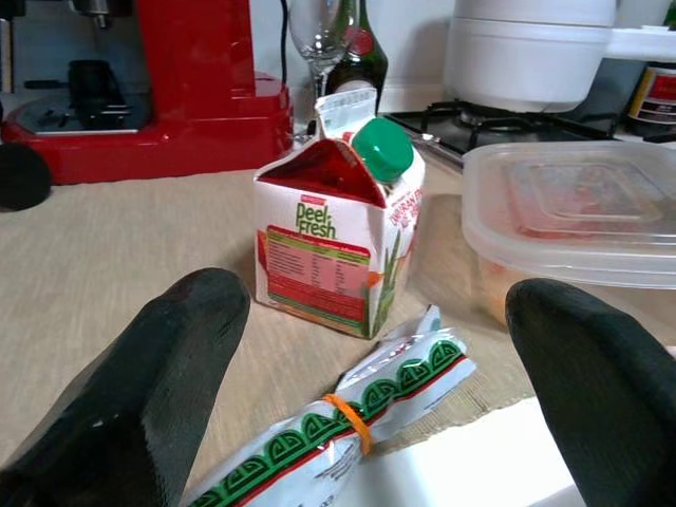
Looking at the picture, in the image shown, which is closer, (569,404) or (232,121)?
(569,404)

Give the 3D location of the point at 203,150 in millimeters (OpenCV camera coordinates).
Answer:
(-128, -96, 397)

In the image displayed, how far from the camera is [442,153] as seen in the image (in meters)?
0.488

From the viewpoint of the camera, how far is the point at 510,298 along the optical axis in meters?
0.100

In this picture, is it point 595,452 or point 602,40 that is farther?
point 602,40

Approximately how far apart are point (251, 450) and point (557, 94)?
21.21 inches

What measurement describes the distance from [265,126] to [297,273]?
24.5cm

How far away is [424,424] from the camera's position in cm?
17.3

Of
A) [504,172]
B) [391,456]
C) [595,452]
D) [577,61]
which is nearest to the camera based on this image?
[595,452]

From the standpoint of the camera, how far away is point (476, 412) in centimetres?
18.0

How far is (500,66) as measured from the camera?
503 mm

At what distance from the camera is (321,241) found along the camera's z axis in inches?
7.83

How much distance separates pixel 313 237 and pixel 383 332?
64mm

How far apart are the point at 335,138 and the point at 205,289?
11.6 cm

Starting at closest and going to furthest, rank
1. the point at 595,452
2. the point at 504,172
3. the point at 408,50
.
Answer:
1. the point at 595,452
2. the point at 504,172
3. the point at 408,50

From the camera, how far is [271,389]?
18.6cm

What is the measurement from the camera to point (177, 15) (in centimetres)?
34.6

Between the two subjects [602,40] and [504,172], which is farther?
[602,40]

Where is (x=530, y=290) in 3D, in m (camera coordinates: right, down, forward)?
(0.041, 0.008, 0.092)

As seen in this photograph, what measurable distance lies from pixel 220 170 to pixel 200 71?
0.291 feet

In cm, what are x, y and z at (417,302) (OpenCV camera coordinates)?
(4.3, 2.8, 24.3)

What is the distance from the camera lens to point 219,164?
0.408 metres

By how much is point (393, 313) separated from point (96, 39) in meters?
0.456
